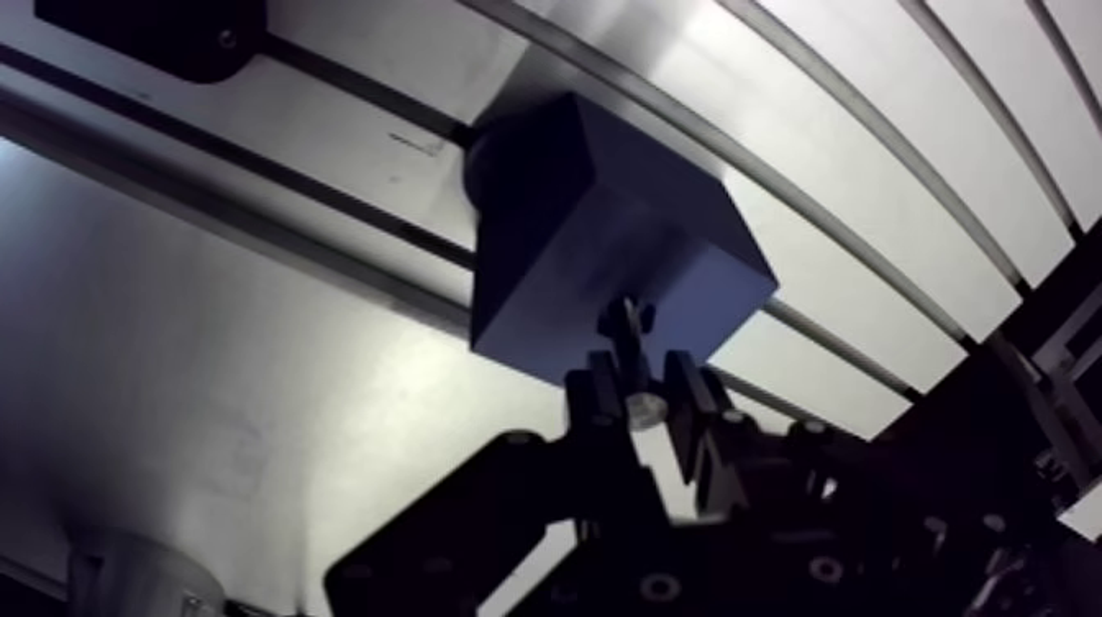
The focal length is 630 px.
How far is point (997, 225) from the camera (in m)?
0.26
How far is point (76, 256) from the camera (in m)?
0.24
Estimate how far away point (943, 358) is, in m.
0.32
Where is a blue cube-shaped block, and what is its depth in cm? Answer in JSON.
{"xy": [610, 223], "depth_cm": 17.5}
